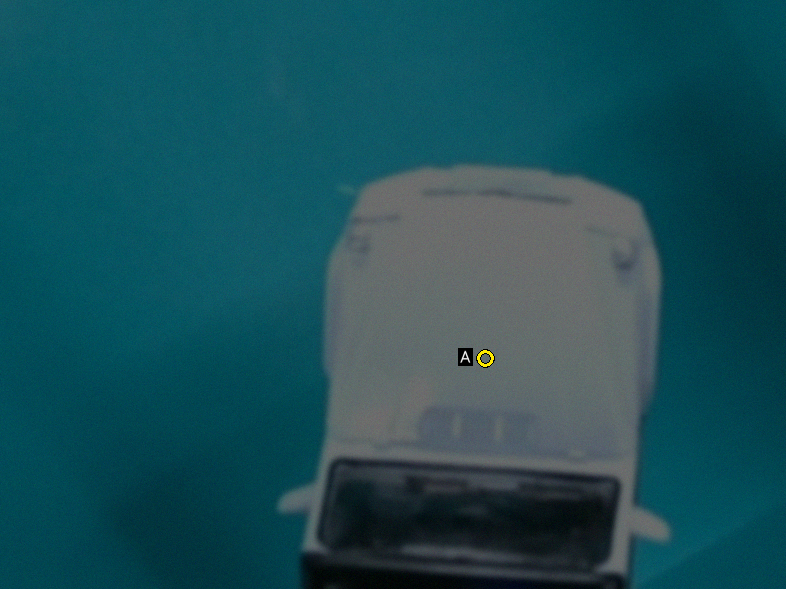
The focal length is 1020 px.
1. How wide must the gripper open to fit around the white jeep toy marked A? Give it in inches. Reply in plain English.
Somewhere near 2.0 in.
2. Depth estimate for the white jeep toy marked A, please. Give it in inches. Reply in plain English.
5.9 in or so.
